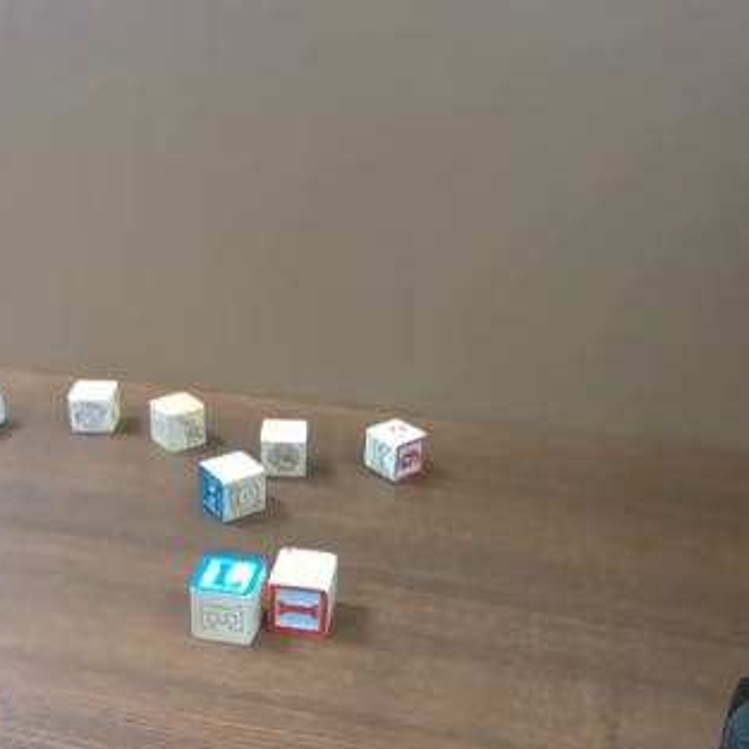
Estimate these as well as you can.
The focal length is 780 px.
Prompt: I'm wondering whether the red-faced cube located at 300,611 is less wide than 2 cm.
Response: no

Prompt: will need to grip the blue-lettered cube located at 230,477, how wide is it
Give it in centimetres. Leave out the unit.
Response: 3.9

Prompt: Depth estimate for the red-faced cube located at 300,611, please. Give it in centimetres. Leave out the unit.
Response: 38.1

